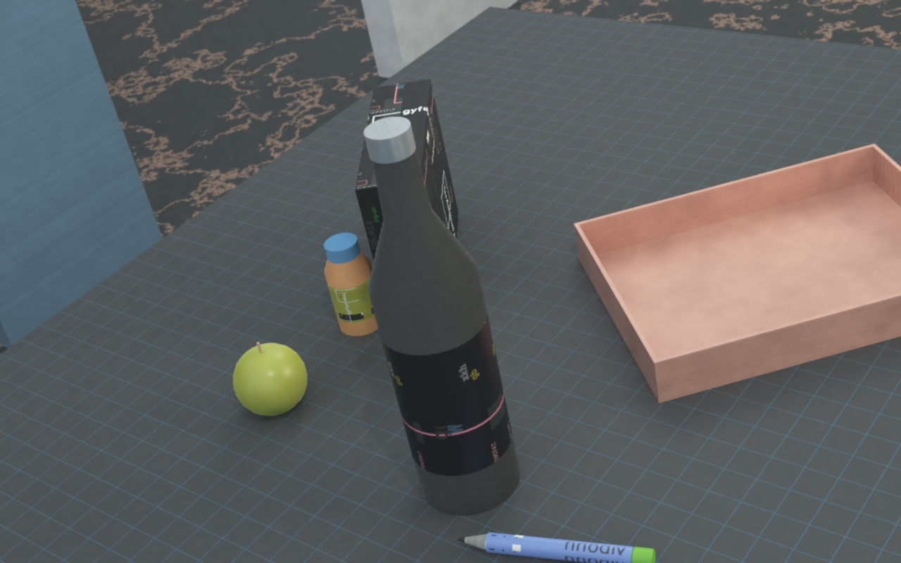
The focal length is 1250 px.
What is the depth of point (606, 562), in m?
0.846
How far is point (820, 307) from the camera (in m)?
1.037
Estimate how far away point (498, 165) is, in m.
1.347
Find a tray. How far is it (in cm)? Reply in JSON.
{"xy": [753, 271], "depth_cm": 109.7}
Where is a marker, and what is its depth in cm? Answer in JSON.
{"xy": [560, 549], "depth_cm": 85.6}
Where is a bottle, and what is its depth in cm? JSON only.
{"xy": [349, 284], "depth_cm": 110.1}
